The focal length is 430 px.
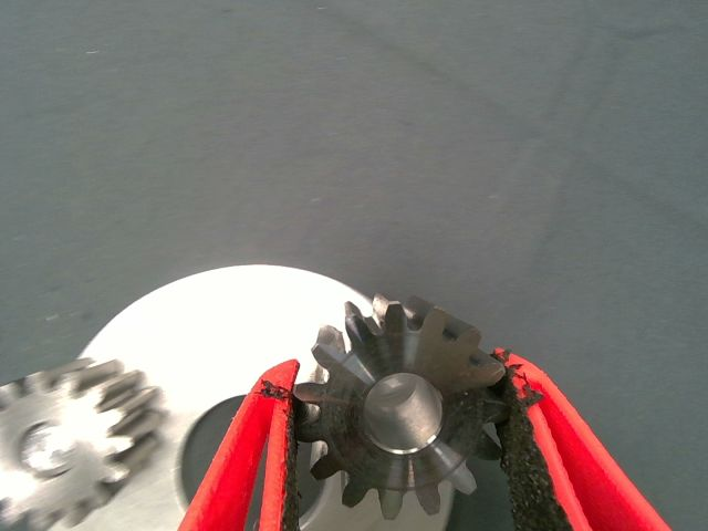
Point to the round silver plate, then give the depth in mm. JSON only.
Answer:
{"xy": [222, 321], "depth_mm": 150}

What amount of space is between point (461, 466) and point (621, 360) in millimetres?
128

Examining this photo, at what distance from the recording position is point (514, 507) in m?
0.079

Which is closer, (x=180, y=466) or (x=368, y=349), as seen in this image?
(x=368, y=349)

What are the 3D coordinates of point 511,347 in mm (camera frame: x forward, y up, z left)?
(168, -35, -60)

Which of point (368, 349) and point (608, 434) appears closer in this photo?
point (368, 349)

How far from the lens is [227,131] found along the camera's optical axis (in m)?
0.158

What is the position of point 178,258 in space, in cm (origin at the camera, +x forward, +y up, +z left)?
(15.3, 0.0, 6.6)

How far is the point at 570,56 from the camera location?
17.3 centimetres

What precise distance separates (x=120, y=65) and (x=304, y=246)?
0.094 meters

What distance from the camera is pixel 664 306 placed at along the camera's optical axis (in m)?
0.176

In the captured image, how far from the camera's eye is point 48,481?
112 mm

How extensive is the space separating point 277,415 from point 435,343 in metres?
0.032

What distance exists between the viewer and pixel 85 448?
0.114 m

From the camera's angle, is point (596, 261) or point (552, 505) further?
point (596, 261)

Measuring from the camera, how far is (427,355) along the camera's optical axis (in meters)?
0.080

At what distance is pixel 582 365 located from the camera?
0.561ft

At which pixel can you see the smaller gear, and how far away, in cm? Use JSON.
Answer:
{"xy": [404, 415], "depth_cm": 8.0}

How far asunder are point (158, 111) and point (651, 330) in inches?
8.38
